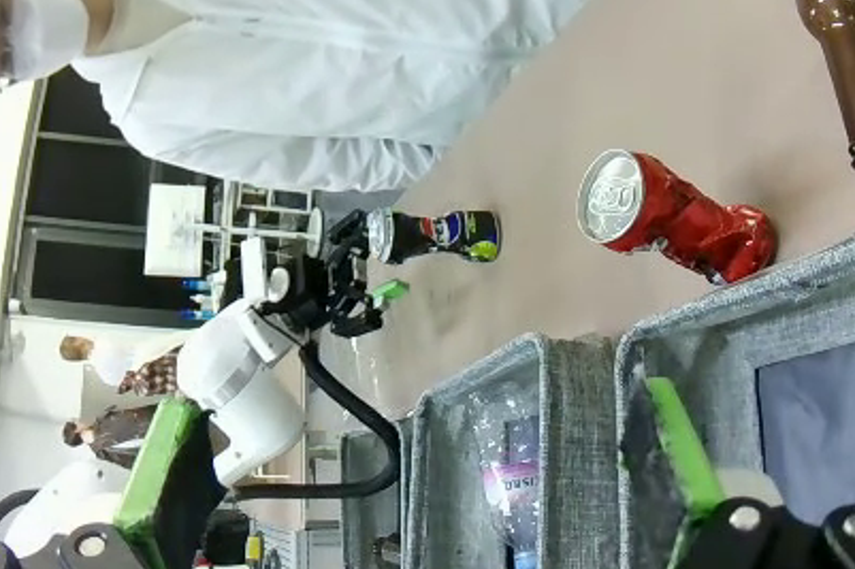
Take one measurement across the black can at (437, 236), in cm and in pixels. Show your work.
True size ≈ 13.6 cm
Endpoints: (369, 236), (499, 236)
Apparent size = 499 − 369 = 130 px
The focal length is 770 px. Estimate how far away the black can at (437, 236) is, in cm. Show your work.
Depth = focal length × true size ÷ apparent size = 770 × 13.6 ÷ 130 = 80.6 cm
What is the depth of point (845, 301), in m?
0.356
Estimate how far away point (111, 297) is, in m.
5.839
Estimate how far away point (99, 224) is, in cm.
605.5
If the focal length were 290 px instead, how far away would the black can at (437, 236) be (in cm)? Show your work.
Depth = focal length × true size ÷ apparent size = 290 × 13.6 ÷ 130 = 30.3 cm
